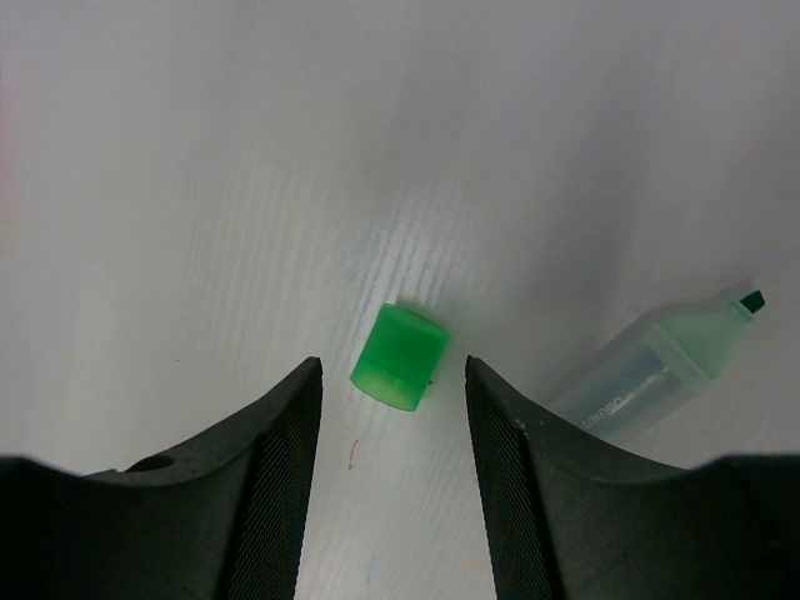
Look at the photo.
[request] Is the green cap @ x=400, y=358 under 0.06 m wide?
[reply] yes
[request] How far should the green cap @ x=400, y=358 move left/right, up/down and forward/back, in the camera's frame, to reach where the translucent pale pen @ x=650, y=375 is? Measure in m.
[reply] right: 0.076 / down: 0.003 / back: 0.019
